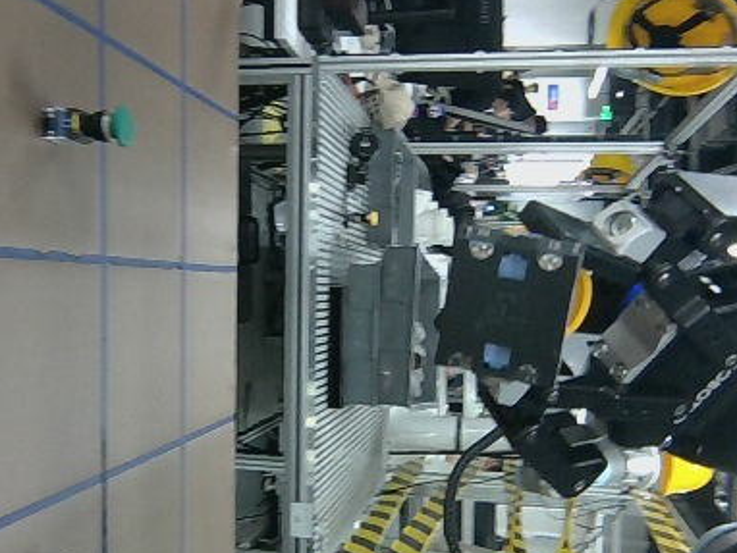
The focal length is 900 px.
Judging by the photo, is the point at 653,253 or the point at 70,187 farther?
the point at 70,187

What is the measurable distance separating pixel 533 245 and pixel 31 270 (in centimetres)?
61.6

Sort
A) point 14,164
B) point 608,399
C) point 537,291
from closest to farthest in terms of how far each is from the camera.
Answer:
1. point 537,291
2. point 608,399
3. point 14,164

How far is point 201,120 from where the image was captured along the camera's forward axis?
1219 millimetres

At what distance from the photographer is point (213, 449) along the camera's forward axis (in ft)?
4.164

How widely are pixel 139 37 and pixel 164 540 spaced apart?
0.603m

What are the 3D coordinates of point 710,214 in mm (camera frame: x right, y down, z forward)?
(115, -20, 311)

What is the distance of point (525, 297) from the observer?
30.1 cm

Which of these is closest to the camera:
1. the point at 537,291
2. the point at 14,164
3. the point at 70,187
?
the point at 537,291

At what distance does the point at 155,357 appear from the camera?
1069mm

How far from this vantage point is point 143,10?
1.039 metres

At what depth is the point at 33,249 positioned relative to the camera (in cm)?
80.2

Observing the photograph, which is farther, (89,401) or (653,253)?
(89,401)

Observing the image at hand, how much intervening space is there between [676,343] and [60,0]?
2.334 ft

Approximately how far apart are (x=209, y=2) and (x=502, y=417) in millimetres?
1043

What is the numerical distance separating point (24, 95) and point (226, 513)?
2.472 ft

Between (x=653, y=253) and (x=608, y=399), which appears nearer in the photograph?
(x=653, y=253)

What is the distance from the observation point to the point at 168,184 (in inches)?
43.79

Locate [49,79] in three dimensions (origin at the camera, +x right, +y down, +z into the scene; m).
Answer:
(-0.295, -0.182, 0.831)

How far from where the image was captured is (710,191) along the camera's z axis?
32.4cm

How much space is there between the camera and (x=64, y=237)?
33.83 inches

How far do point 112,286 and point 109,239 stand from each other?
0.165 feet

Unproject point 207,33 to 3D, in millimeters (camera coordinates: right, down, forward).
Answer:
(-221, -332, 1247)
